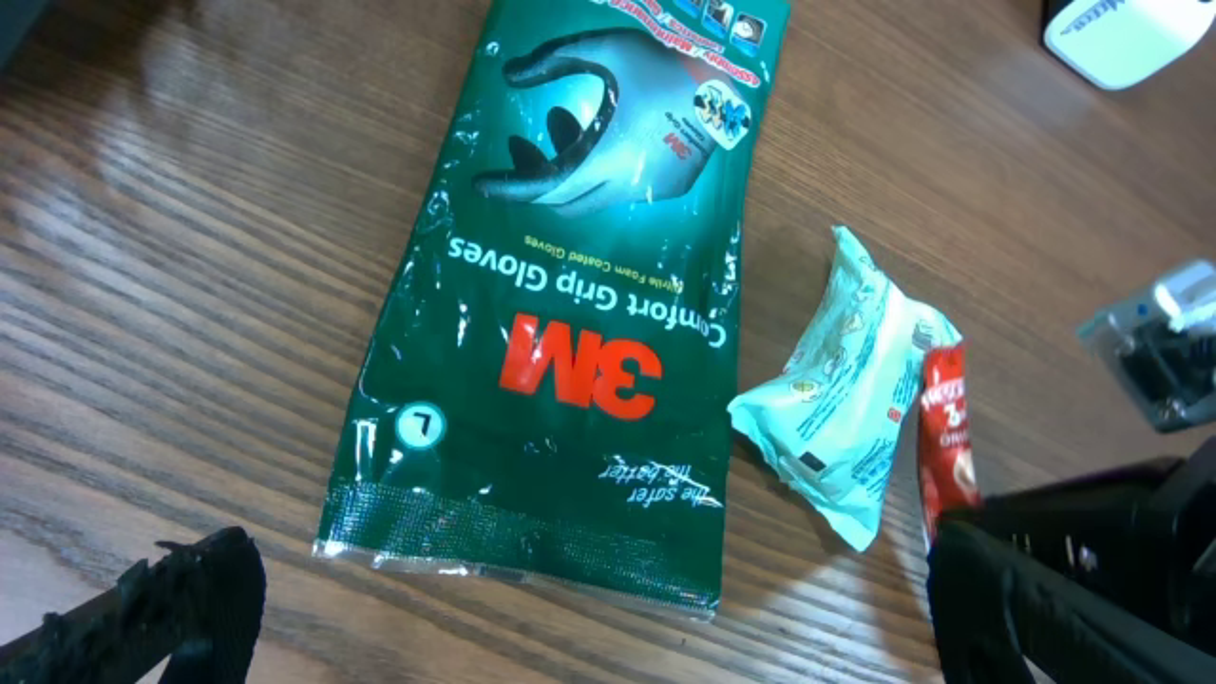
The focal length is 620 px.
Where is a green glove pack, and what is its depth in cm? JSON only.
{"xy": [534, 456], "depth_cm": 21.2}
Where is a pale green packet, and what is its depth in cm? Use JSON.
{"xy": [821, 417], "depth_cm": 24.3}
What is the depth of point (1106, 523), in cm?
18.6
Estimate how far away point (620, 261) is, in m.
0.24
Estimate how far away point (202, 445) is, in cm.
18.9
